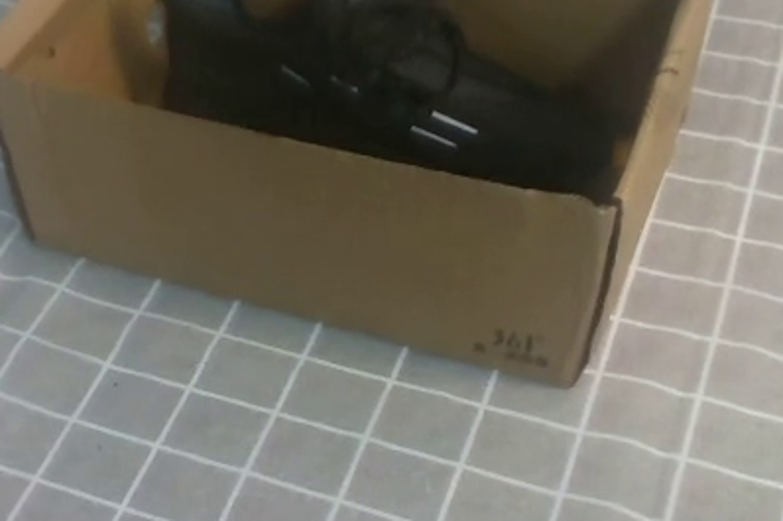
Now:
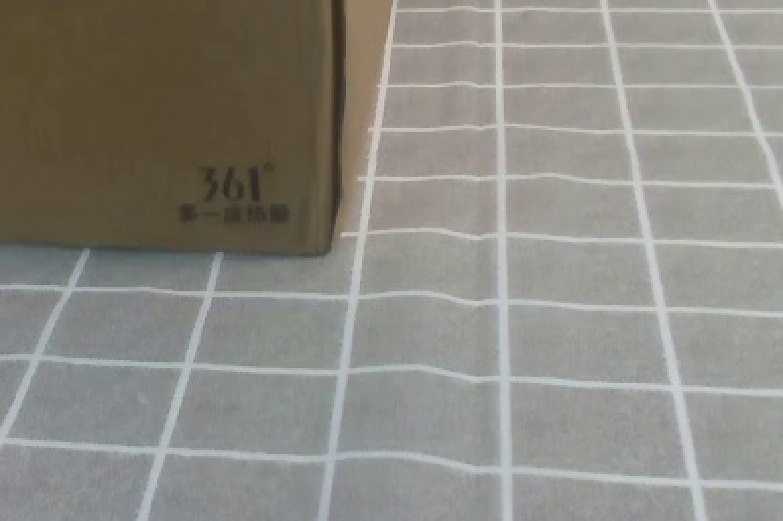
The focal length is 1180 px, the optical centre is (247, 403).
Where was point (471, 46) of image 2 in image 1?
[728, 188]
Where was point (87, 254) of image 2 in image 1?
[406, 352]
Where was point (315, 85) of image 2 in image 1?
[583, 307]
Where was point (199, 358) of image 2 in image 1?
[469, 462]
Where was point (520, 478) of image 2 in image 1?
out of view
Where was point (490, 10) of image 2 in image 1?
[756, 146]
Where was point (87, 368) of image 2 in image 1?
[397, 453]
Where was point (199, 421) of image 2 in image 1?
[462, 513]
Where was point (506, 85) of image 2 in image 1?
[745, 239]
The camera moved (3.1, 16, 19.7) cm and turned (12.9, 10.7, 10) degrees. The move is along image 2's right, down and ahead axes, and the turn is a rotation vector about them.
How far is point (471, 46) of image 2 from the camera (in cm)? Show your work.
Same point in image 1: (728, 188)
Lens distortion: small
With the camera's turn undone = (728, 188) rotated by (-12.9, -10.7, -10) degrees = (461, 404)
Parallax in y = 404 - 46 = 358 px
Pixels from centre = 404 - 403 = 1 px
Depth = (focal length * move down - pixels from centre * move ahead) / parallax = (1180 * 16 - 1 * 19.7) / 358 = (18880 - 19.7) / 358 = 18860.3 / 358 = 52.7 cm
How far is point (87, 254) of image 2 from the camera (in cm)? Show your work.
Same point in image 1: (406, 352)
Lens distortion: small
With the camera's turn undone = (406, 352) rotated by (-12.9, -10.7, -10) degrees = (198, 611)
Parallax in y = 611 - 254 = 357 px
Pixels from centre = 611 - 403 = 208 px
Depth = (focal length * move down - pixels from centre * move ahead) / parallax = (1180 * 16 - 208 * 19.7) / 357 = (18880 - 4097.6) / 357 = 14782.4 / 357 = 41.4 cm
